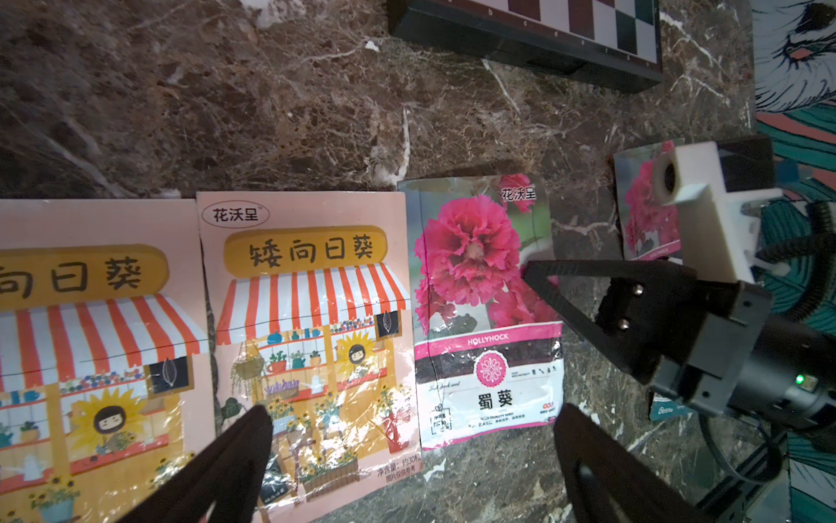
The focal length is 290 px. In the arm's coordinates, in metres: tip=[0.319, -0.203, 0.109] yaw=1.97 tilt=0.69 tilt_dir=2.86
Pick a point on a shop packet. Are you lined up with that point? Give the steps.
Shop packet: pixel (312, 339)
Going straight down, the gripper lands at: (342, 352)
Offset right in the image ≈ -0.017 m
Offset up in the image ≈ 0.009 m
Image right, in the arm's axes = (cos(yaw), sin(yaw)) = (cos(1.97), sin(1.97)) = (-0.389, 0.921)
Image up, in the arm's axes = (-sin(yaw), cos(yaw)) = (-0.921, -0.389)
Move = offset right × image right + offset up × image up = -0.017 × (-0.389, 0.921) + 0.009 × (-0.921, -0.389) = (-0.002, -0.019) m
Target = tip + move = (0.319, -0.203) + (-0.002, -0.019) = (0.317, -0.222) m
Length of the move = √((-0.002)² + (-0.019)²) = 0.019 m
Lined up (within 0.02 m)? 0.019 < 0.02, so yes
